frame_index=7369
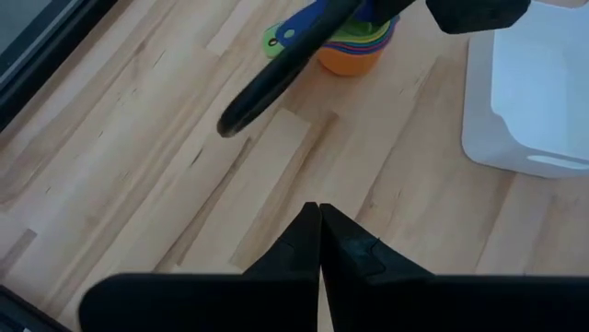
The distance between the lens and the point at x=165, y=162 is 326mm.
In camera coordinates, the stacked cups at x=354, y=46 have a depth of 298mm.
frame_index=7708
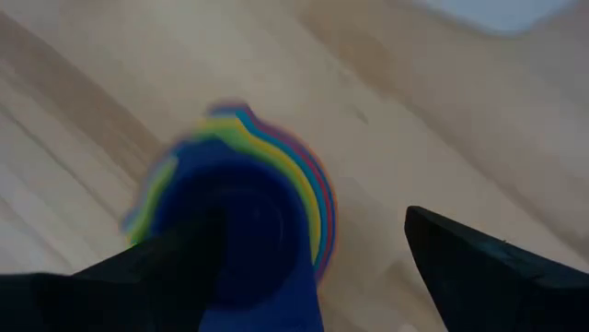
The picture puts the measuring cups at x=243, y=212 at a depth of 109mm.
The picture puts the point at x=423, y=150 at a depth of 173mm.
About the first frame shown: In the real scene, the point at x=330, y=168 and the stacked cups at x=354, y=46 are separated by 129mm, point to point.
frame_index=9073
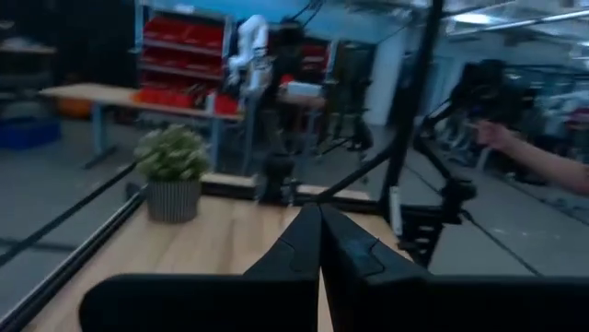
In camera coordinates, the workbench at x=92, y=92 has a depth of 2740mm.
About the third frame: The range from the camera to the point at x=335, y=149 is 4201mm.
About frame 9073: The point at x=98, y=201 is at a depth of 2334mm.
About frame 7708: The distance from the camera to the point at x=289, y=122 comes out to 176mm.
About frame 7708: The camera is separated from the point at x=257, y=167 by 107mm.
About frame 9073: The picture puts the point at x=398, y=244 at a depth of 813mm.
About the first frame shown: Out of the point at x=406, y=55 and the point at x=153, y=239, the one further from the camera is the point at x=406, y=55.
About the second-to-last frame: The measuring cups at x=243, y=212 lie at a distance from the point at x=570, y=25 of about 219mm.
